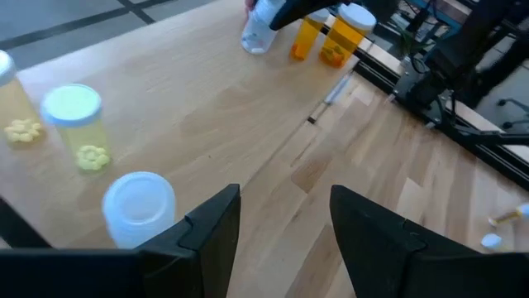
Comparing closeness to the camera, which of these claims is a mistake: the cap at x=70, y=106 is nearer or the yellow bottle at x=355, y=21 is nearer? -> the yellow bottle is nearer
If the cap at x=70, y=106 were perfectly sharp in this shot, would any blur on the yellow bottle at x=355, y=21 come from it being in front of the focus or behind the focus? -> behind the focus
If you swept your gaze across the photo from one side edge to the other, which edge, left or right, should you start from to reach the cap at x=70, y=106 as early as possible? -> left
Shifting my gaze from the cap at x=70, y=106 to the yellow bottle at x=355, y=21 in this shot, do my eyes move left or right? -> right
Which vertical rule-of-thirds line is the yellow bottle at x=355, y=21 nearer to: right or left? -> right
